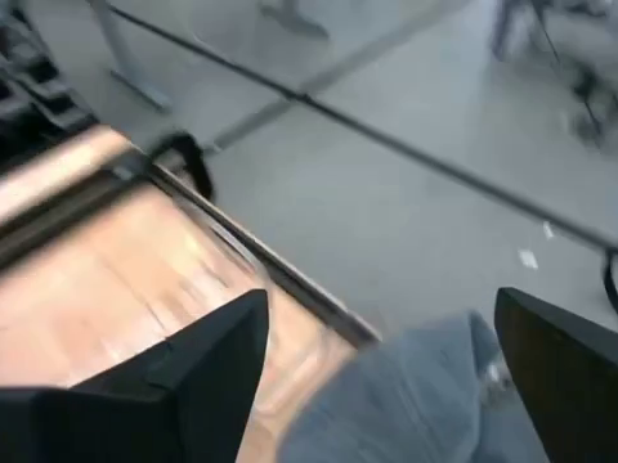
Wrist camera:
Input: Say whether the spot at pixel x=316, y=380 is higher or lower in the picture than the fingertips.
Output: Lower
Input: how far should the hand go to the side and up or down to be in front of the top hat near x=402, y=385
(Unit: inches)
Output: Right by 1.0 in, then down by 4.4 in
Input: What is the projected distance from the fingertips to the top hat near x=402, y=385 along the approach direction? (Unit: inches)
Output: Around 3.9 in
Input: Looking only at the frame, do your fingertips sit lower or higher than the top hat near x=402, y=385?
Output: Higher
